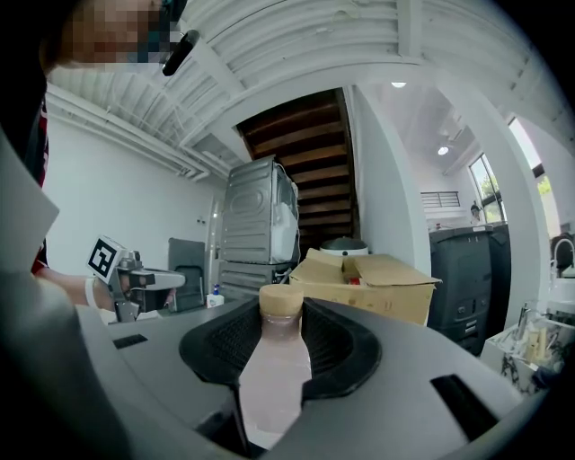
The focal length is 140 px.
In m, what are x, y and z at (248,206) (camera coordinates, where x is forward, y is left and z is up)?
(0.999, 0.292, 0.178)

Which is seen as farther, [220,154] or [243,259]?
[220,154]

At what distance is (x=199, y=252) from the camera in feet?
6.660

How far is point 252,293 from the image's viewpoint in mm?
861

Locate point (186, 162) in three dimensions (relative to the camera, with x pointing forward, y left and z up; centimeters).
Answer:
(166.7, 153.1, 103.0)

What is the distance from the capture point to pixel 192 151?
151.7 cm

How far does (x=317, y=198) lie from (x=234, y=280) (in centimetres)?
160.4

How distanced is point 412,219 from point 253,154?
1815mm

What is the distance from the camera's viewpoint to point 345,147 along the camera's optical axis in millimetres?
1437

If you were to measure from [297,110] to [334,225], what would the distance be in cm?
181.4

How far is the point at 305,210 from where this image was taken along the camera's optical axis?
7.324 feet

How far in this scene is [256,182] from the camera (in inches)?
39.74

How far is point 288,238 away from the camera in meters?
1.047

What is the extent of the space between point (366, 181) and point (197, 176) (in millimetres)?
2619

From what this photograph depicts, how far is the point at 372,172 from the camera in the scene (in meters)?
1.122

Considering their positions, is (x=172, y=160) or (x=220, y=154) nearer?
(x=172, y=160)

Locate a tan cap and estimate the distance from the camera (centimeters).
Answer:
[281,301], 9.0 centimeters
